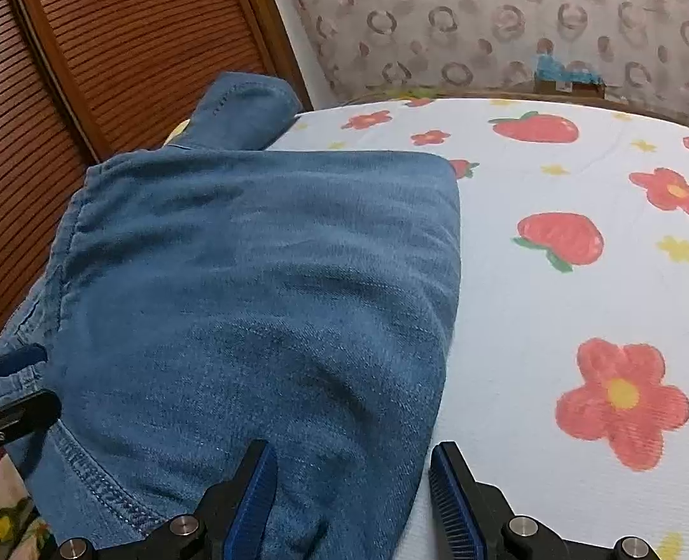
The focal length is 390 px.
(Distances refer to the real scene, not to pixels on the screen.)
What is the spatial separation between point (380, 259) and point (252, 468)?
8.7 centimetres

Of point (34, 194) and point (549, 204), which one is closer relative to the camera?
point (549, 204)

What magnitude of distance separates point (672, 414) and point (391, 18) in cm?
215.9

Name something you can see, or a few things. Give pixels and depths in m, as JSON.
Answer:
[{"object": "bed sheet", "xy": [642, 299], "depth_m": 0.144}]

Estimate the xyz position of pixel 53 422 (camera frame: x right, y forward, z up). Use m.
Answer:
(-0.130, 0.137, -0.056)

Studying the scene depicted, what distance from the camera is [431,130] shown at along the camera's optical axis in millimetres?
328

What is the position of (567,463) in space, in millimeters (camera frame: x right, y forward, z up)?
(71, 103, -54)

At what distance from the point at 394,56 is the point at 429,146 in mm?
1930

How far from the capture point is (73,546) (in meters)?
0.06

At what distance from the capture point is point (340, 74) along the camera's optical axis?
2092 mm

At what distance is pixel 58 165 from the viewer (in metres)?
0.64

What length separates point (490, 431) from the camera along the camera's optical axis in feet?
0.39

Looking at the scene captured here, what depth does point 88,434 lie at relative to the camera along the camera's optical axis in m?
0.13

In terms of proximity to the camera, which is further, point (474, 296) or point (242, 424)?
point (474, 296)

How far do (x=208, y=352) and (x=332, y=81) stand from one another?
232.7cm

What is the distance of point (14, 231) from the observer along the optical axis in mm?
568

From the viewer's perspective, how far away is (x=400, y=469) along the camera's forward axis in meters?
0.10

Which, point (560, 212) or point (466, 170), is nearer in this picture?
point (560, 212)
